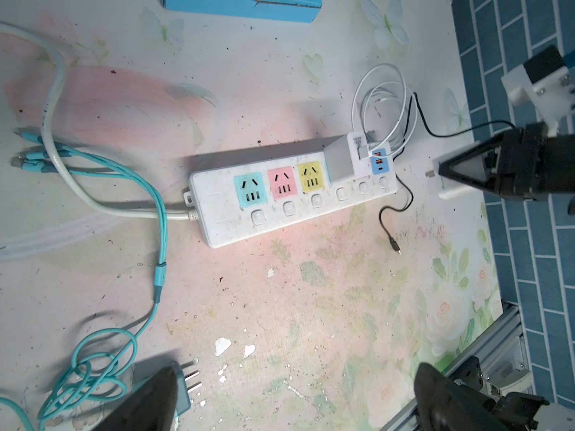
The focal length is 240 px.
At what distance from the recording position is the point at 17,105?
0.740 ft

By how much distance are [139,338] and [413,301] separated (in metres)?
0.422

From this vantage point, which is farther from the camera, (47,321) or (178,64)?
(178,64)

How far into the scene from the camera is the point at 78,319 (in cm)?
23.0

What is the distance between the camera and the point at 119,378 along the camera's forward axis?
239mm

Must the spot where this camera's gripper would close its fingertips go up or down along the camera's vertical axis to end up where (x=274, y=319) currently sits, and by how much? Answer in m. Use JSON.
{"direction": "down", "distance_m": 0.073}

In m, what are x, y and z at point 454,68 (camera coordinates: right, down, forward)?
(0.354, -0.288, 0.517)

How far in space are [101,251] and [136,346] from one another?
0.306ft

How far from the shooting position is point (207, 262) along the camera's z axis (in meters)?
0.281

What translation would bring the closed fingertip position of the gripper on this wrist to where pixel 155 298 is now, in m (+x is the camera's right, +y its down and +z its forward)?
(-0.141, 0.025, 0.160)

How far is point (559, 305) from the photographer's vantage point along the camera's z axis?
0.516m

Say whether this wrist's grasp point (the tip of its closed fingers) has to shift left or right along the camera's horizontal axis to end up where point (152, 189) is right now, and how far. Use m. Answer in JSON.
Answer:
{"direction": "left", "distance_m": 0.134}

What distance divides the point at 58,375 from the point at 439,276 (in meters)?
0.566

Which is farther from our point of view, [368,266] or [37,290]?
[368,266]

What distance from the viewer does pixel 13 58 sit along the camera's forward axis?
0.745ft

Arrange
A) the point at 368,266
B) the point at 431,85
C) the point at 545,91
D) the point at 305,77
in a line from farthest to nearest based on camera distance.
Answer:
1. the point at 431,85
2. the point at 368,266
3. the point at 305,77
4. the point at 545,91

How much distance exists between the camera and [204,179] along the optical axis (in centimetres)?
25.6

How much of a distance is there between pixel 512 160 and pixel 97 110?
1.369 feet

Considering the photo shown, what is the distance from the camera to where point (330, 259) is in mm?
353

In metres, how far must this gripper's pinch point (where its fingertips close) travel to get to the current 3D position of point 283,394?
0.276

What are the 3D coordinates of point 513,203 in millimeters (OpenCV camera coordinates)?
(529, -25, 549)

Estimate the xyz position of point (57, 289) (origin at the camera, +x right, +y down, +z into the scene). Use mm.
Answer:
(-211, 64, 226)

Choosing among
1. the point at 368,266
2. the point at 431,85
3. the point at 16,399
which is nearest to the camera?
the point at 16,399

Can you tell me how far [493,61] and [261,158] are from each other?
1.889 feet

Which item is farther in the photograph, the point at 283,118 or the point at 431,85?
the point at 431,85

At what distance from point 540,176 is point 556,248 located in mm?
440

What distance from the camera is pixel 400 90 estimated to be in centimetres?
43.8
